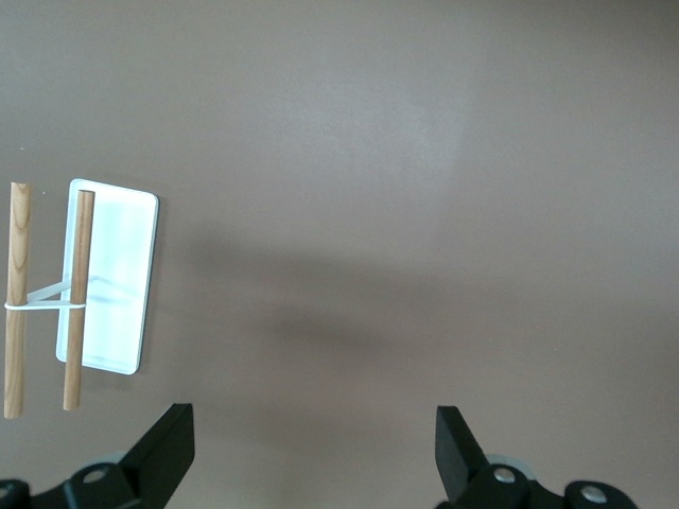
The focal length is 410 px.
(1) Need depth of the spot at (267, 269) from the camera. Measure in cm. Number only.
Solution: 51.2
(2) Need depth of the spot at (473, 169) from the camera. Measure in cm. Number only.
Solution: 48.4
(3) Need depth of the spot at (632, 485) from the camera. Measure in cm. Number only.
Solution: 55.3
